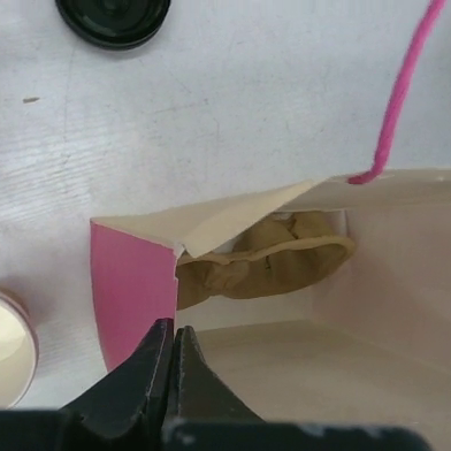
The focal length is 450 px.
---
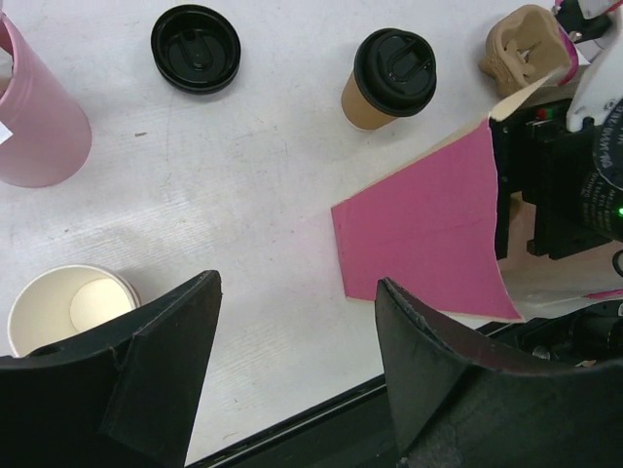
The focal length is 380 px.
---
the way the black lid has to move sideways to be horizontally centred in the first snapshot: right.
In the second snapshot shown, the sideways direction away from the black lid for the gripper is right.
